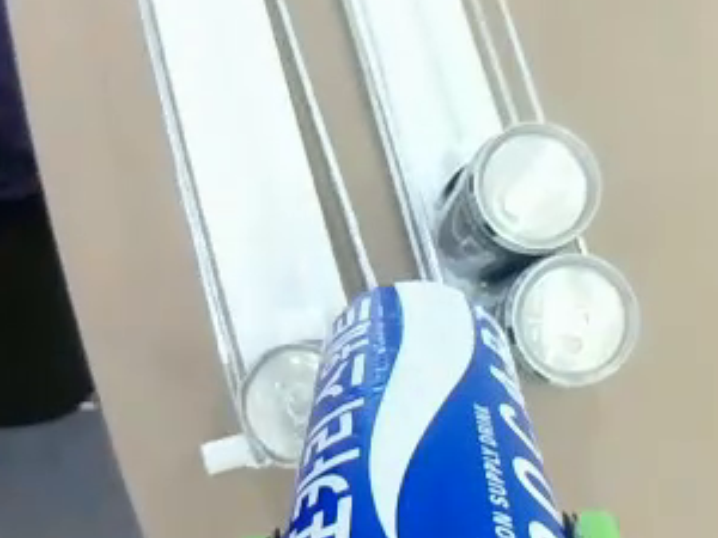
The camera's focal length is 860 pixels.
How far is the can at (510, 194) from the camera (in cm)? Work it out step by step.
True size: about 5.2 cm
Edge pixels: (483, 145), (543, 254)
Size in pixels = sqrt((543 - 483)^2 + (254 - 145)^2) = 124 px
Depth = focal length * true size / size in pixels = 860 * 5.2 / 124 = 36.1 cm
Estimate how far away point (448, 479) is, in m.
0.134
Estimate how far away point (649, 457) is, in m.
0.502
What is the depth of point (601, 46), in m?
0.511
